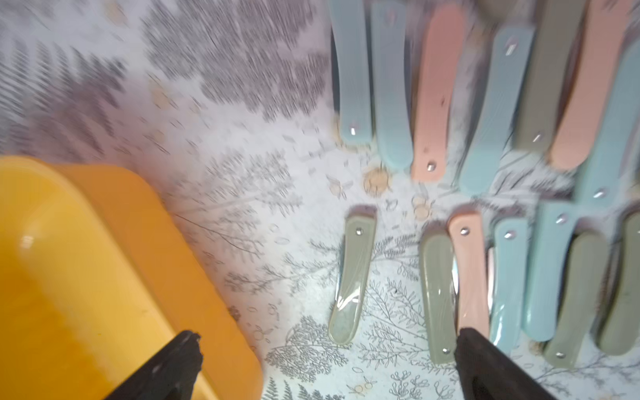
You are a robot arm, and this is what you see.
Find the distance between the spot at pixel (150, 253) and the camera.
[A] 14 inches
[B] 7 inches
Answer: B
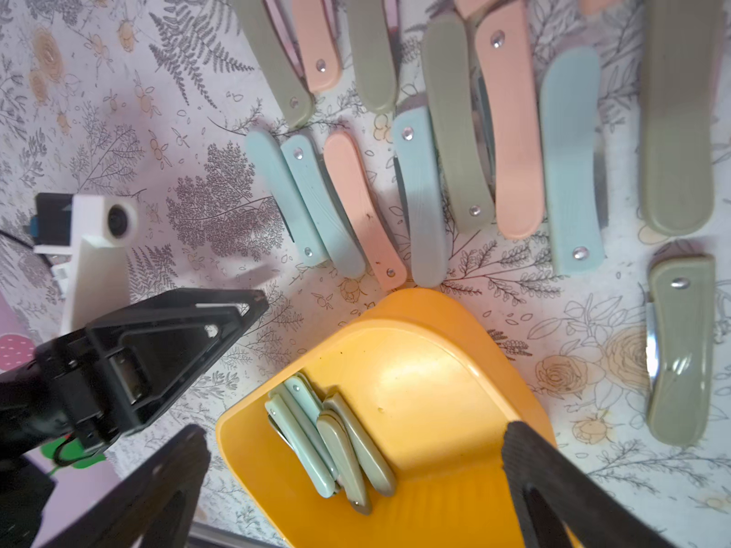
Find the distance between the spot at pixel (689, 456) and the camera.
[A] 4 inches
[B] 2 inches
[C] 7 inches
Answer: C
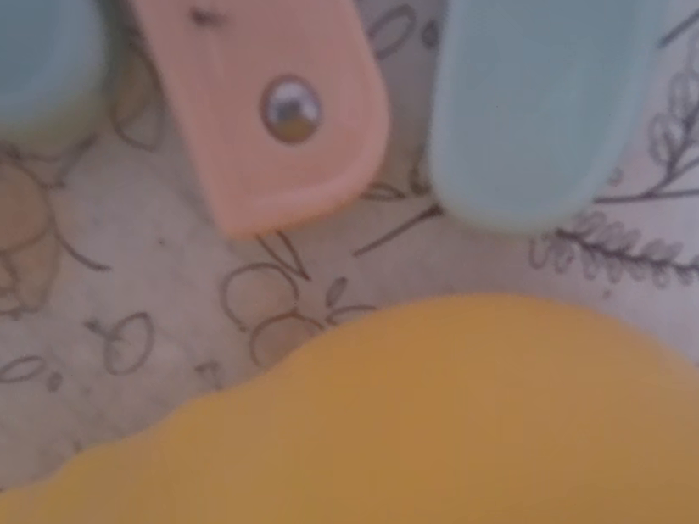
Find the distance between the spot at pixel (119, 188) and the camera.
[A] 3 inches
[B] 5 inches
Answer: A
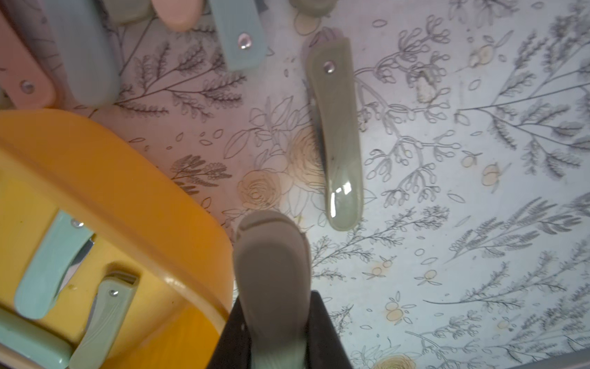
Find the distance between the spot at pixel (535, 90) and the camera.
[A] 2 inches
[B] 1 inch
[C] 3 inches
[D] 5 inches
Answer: D
